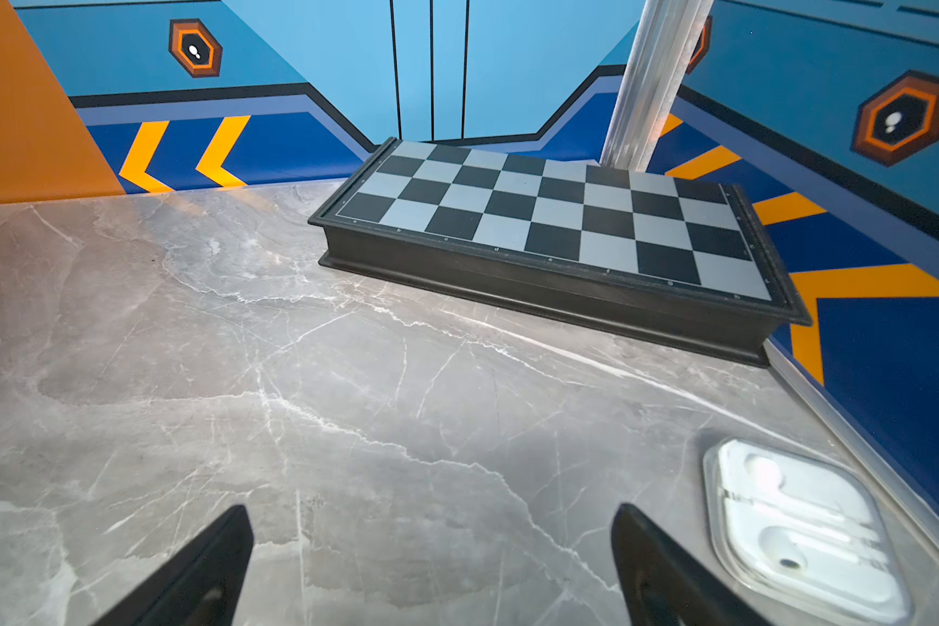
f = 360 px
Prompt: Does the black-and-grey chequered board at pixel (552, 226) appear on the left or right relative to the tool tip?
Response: right

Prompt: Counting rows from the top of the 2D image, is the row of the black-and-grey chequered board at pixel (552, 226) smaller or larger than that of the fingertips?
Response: smaller

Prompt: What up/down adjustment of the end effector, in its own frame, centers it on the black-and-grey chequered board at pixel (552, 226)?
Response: up: 2.4 centimeters

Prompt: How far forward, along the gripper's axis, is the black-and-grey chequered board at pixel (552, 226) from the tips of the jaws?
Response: about 20.6 centimeters

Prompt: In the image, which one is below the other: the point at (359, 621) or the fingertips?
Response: the point at (359, 621)

